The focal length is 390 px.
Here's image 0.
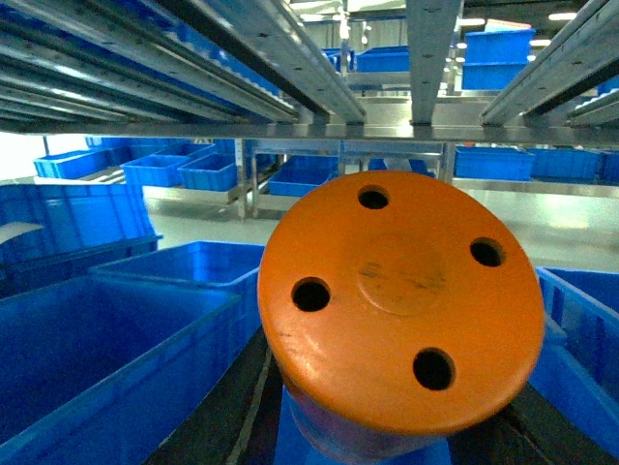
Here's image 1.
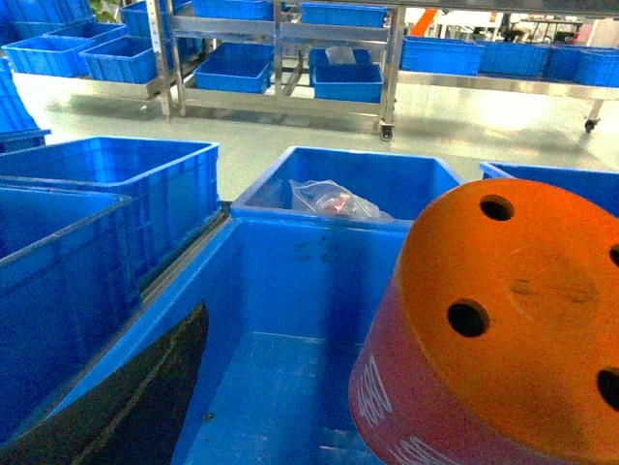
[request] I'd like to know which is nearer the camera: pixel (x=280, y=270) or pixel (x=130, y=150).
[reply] Between pixel (x=280, y=270) and pixel (x=130, y=150), the one that comes first in depth is pixel (x=280, y=270).
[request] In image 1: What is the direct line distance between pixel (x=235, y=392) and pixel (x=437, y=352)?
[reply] The actual distance between pixel (x=235, y=392) and pixel (x=437, y=352) is close to 382 millimeters.
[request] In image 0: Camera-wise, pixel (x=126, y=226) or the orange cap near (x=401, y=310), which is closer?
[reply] Between pixel (x=126, y=226) and the orange cap near (x=401, y=310), the one more in the foreground is the orange cap near (x=401, y=310).
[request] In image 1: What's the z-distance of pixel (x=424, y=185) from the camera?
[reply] The z-distance from the camera to pixel (x=424, y=185) is 904 millimeters.
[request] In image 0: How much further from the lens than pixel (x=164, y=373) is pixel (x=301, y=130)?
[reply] Behind pixel (x=164, y=373), at a greater camera distance, sits pixel (x=301, y=130), by 451 millimeters.
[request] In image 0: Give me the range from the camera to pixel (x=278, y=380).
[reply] The scene depth at pixel (x=278, y=380) is 77 millimeters.
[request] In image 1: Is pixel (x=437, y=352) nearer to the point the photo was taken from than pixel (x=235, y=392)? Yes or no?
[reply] yes
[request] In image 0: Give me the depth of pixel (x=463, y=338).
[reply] The camera sees pixel (x=463, y=338) at a depth of 63 millimeters.
